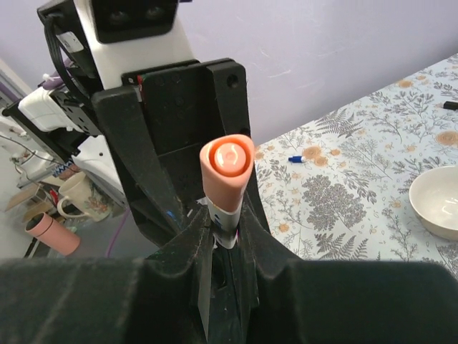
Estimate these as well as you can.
1. Going by the picture, should the white bowl seen at <433, 193> be shifted left or right to make it less off-centre?
left
2. If the image were cropped to keep only x >= width / 2, would the white bowl seen at <433, 193> be cut out?
no
